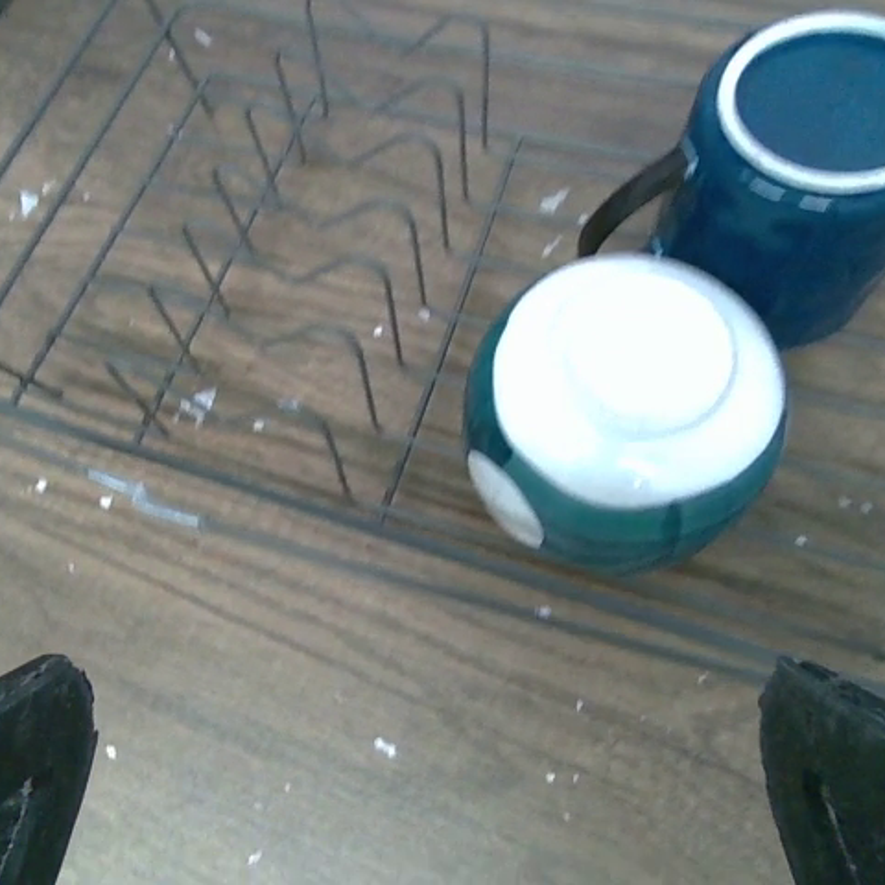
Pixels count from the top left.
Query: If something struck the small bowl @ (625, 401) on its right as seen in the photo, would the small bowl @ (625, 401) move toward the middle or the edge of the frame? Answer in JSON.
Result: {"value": "the middle"}
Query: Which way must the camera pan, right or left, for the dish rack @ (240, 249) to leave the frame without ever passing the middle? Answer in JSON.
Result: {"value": "right"}
